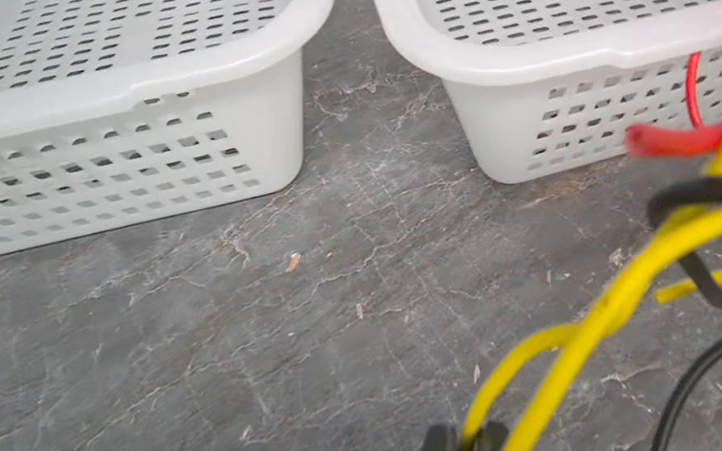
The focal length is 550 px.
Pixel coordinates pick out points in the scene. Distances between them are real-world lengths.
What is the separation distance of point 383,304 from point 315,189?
69 mm

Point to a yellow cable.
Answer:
[602, 314]

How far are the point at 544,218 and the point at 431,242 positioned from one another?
0.053 meters

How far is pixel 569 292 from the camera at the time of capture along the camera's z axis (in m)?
0.221

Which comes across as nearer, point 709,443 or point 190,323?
point 709,443

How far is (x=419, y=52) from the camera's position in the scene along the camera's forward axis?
0.157m

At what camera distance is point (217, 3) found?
0.368 m

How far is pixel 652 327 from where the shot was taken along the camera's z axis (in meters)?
0.206

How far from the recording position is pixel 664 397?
0.193 m

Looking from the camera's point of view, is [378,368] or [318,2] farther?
[378,368]

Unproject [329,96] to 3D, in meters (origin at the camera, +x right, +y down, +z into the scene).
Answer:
(-0.015, -0.069, 0.308)

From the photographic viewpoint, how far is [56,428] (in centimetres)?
23.6

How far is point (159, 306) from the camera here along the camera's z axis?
0.257 m

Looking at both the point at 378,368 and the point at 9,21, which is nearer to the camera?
the point at 378,368

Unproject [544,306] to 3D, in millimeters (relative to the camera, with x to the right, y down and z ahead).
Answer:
(76, 30, 220)

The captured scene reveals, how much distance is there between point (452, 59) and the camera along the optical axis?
5.95 inches

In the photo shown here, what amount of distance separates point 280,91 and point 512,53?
9.3 cm

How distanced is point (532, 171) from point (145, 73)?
0.153 m
